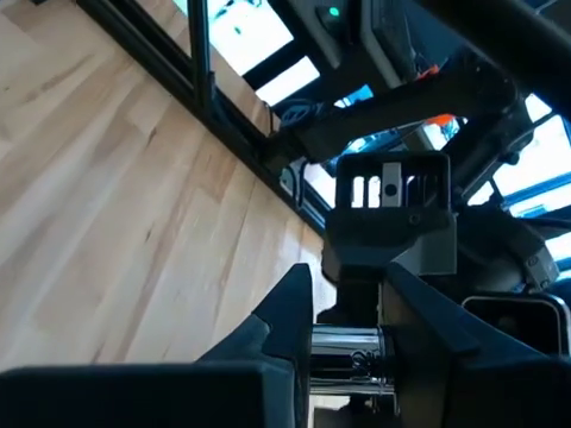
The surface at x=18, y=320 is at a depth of 31.0 centimeters.
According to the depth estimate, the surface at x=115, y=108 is 46.8 centimeters from the camera.
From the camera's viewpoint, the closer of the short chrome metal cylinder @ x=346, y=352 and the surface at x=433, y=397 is the surface at x=433, y=397.
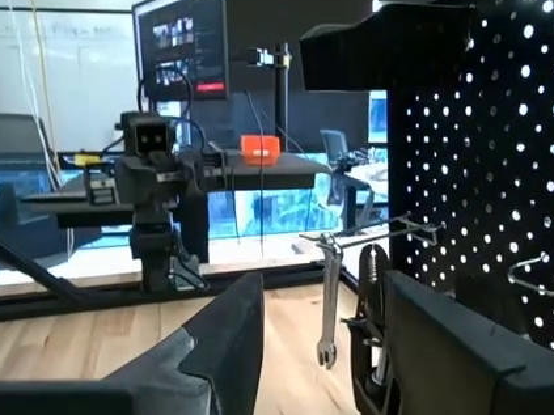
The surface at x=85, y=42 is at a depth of 262.7 centimeters.
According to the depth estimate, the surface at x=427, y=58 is 30.7 centimeters from the camera.
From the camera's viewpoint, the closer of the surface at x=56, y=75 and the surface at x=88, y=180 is the surface at x=88, y=180.
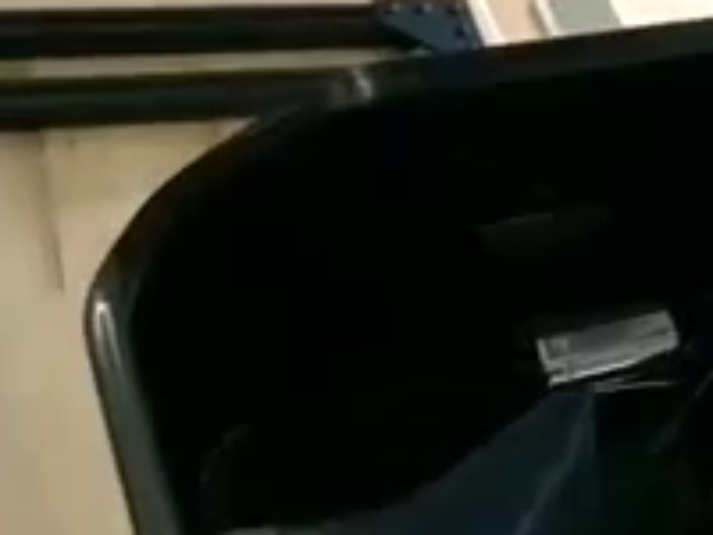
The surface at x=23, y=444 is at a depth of 55.7 centimeters.
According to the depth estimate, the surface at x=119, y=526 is 53.6 centimeters from the camera.
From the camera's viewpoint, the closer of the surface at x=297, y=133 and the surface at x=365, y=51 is the surface at x=297, y=133.
